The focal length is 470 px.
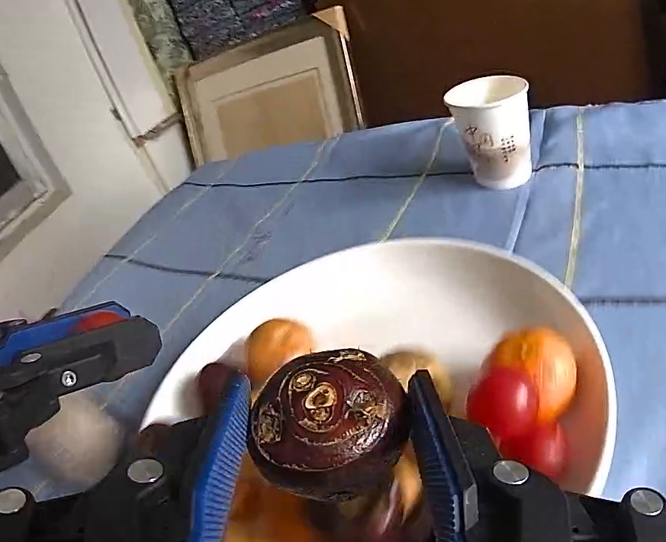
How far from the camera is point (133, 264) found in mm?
522

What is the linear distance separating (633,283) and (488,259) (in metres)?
0.10

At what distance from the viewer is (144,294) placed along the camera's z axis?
46.6cm

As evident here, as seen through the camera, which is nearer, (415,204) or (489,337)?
(489,337)

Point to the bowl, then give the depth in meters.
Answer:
(427, 277), 0.303 meters

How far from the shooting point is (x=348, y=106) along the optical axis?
1253 mm

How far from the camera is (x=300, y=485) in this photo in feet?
0.36

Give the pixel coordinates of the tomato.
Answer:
(97,321)

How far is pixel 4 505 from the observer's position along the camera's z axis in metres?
0.06

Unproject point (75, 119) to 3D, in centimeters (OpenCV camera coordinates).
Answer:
(-80.8, -47.3, 126.5)

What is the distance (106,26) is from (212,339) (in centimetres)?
145.1

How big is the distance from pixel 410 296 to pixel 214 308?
18.3cm

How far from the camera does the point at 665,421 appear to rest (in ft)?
0.60

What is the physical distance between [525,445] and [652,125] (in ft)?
1.20

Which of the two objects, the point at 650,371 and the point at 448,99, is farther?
the point at 448,99

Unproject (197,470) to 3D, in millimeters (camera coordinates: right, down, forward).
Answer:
(-25, 37, 80)

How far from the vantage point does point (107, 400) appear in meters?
0.35

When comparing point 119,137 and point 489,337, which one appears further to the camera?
point 119,137

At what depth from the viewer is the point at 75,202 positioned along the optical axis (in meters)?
1.30

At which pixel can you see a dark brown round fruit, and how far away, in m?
[328,420], 0.110 m
